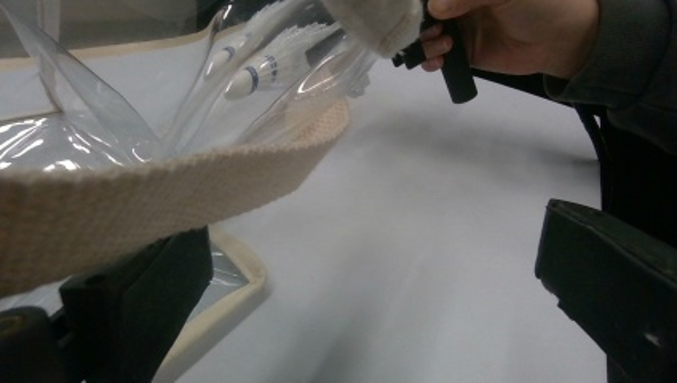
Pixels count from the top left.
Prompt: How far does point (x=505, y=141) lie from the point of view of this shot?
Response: The depth is 15 inches.

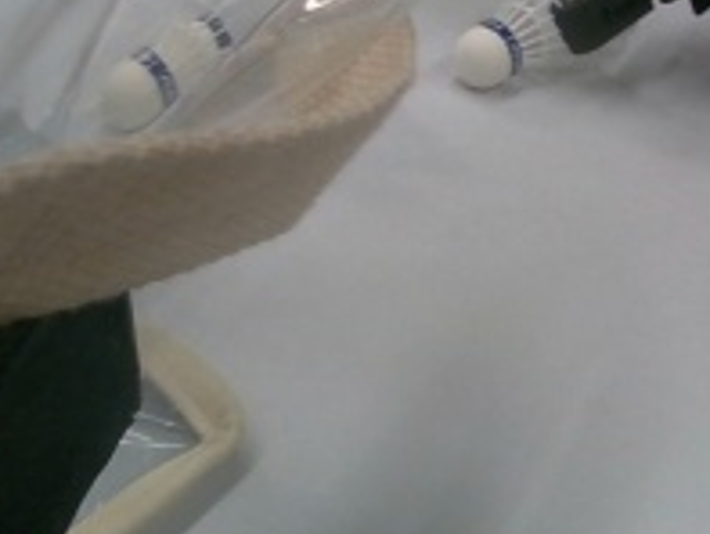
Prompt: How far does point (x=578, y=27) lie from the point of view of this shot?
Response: The depth is 13 inches.

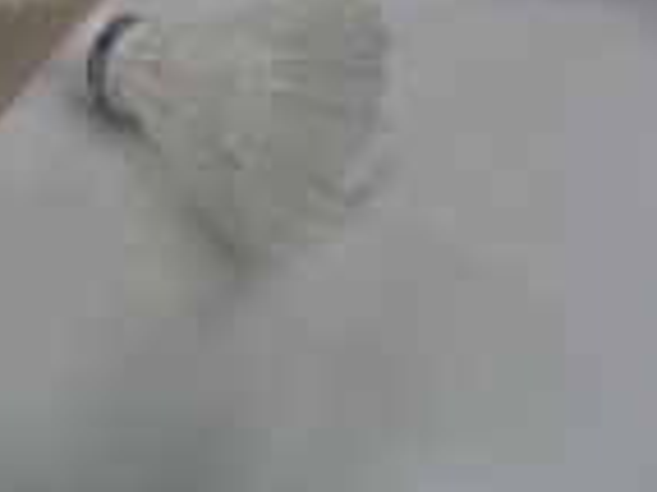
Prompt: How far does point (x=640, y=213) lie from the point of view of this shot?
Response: The depth is 11 inches.

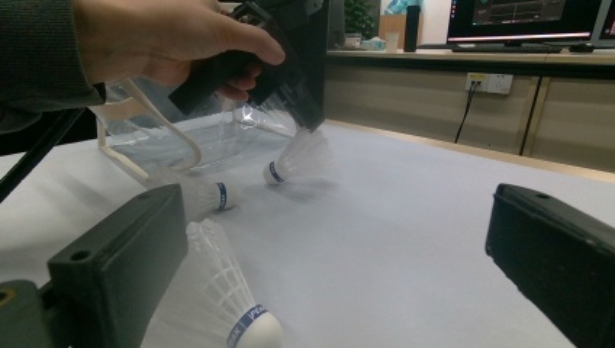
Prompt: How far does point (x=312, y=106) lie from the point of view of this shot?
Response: The depth is 12 inches.

